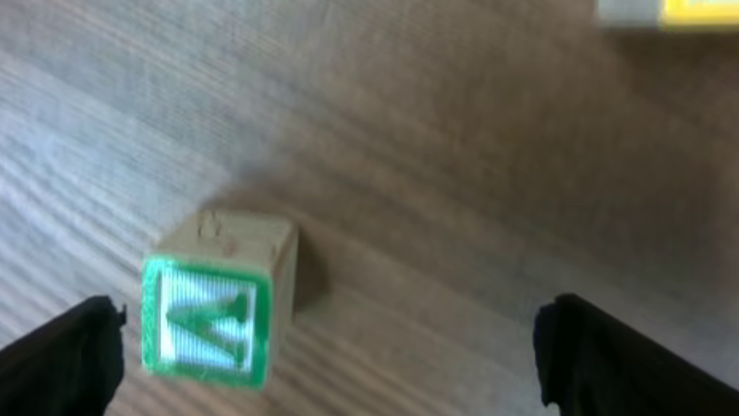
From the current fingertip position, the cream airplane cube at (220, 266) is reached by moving 2.4 centimeters left, 0.0 centimeters up and 1.5 centimeters forward.
